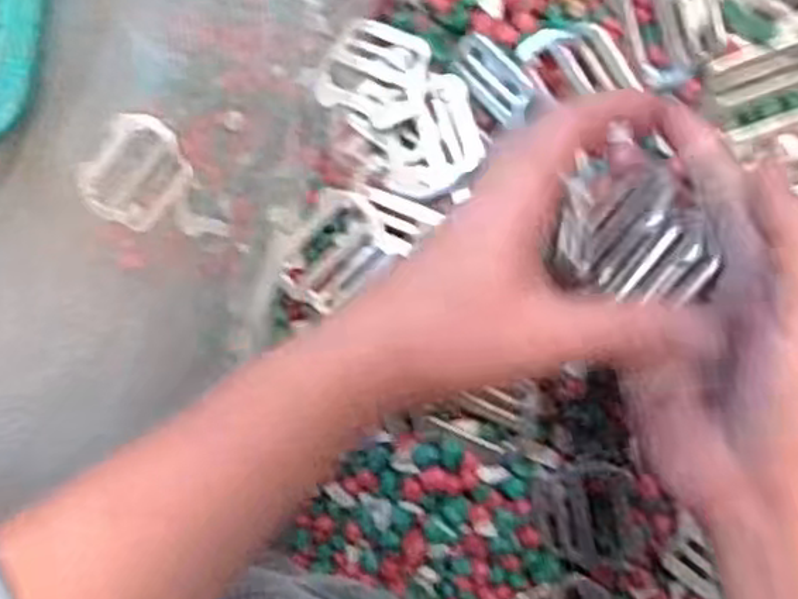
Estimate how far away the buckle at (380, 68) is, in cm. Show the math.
Opposite edges: (329, 54), (425, 95)
Actual size: about 5.1 cm
Apparent size = sqrt((425 - 329)^2 + (95 - 54)^2) = 104 px
Focal length: about 950 px
Distance from the camera = focal length * actual size / apparent size = 950 * 5.1 / 104 = 46.6 cm
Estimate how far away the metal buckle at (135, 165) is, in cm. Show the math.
Opposite edges: (170, 127), (102, 220)
Actual size: about 5.9 cm
Apparent size = sqrt((170 - 102)^2 + (220 - 127)^2) = 115 px
Distance from the camera = focal length * actual size / apparent size = 950 * 5.9 / 115 = 48.7 cm
